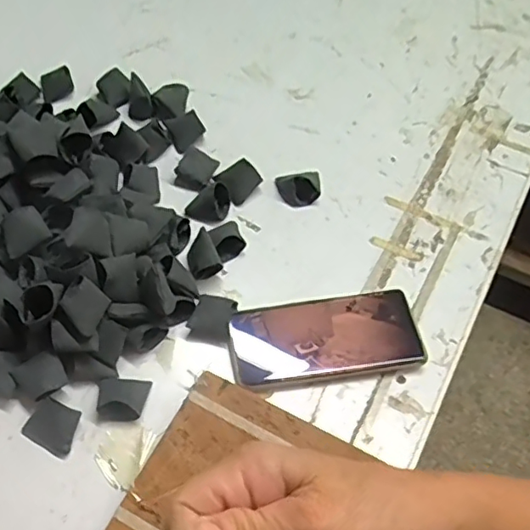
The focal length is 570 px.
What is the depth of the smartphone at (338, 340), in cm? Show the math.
Opposite edges: (230, 355), (417, 328)
True size across the line of sight ≈ 16.3 cm
Size in pixels = sqrt((417 - 230)^2 + (355 - 328)^2) = 189 px
Depth = focal length * true size / size in pixels = 570 * 16.3 / 189 = 49.2 cm
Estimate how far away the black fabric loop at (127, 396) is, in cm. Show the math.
Opposite edges: (97, 398), (147, 398)
True size across the line of sight ≈ 4.2 cm
Size in pixels = 147 - 97 = 50 px
Depth = focal length * true size / size in pixels = 570 * 4.2 / 50 = 47.9 cm
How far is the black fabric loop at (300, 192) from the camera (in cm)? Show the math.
Opposite edges: (275, 187), (321, 187)
True size across the line of sight ≈ 4.6 cm
Size in pixels = 321 - 275 = 46 px
Depth = focal length * true size / size in pixels = 570 * 4.6 / 46 = 57.0 cm
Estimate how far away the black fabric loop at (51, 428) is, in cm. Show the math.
Opposite edges: (27, 418), (73, 441)
True size across the line of sight ≈ 4.2 cm
Size in pixels = sqrt((73 - 27)^2 + (441 - 418)^2) = 51 px
Depth = focal length * true size / size in pixels = 570 * 4.2 / 51 = 46.9 cm
